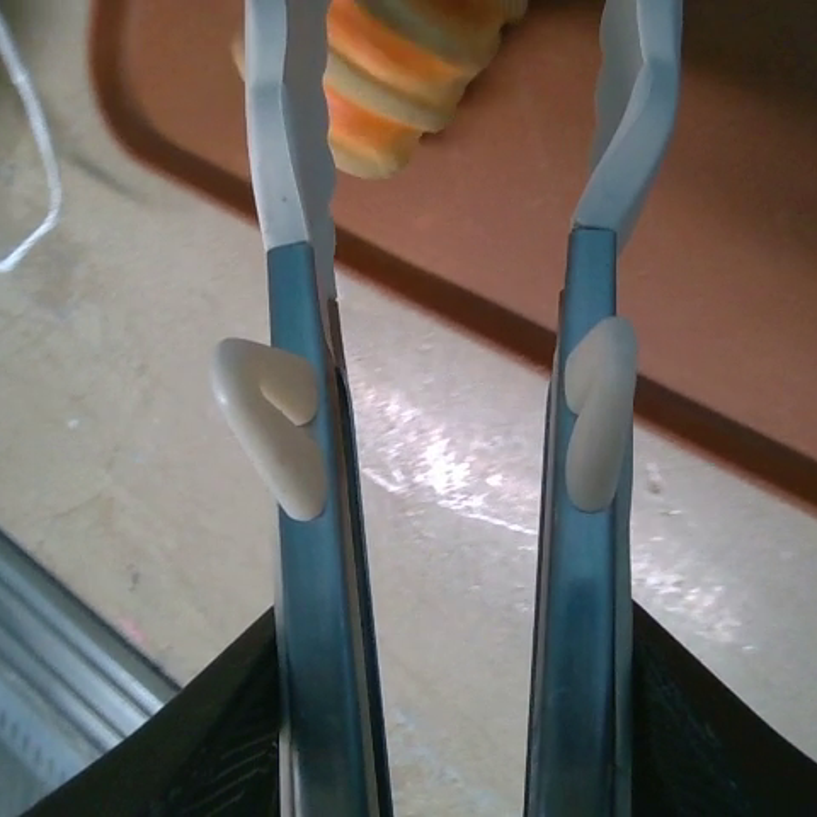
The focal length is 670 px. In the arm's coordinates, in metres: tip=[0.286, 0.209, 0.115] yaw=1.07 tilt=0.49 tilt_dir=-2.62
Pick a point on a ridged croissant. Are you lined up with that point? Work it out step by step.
Ridged croissant: pixel (405, 58)
Where the gripper would land: (453, 631)
Error right in the image ≈ -0.043 m
Error up in the image ≈ 0.096 m
Image right, in the arm's axes = (cos(yaw), sin(yaw)) = (cos(1.07), sin(1.07)) = (0.480, 0.877)
Image up, in the arm's axes = (-sin(yaw), cos(yaw)) = (-0.877, 0.480)
Move = error right × image right + error up × image up = -0.043 × (0.480, 0.877) + 0.096 × (-0.877, 0.480) = (-0.105, 0.008) m
Target = tip + move = (0.286, 0.209) + (-0.105, 0.008) = (0.181, 0.217) m
Length of the move = √((-0.105)² + 0.008²) = 0.105 m
Lined up (within 0.02 m)? 0.105 ≥ 0.02, so no
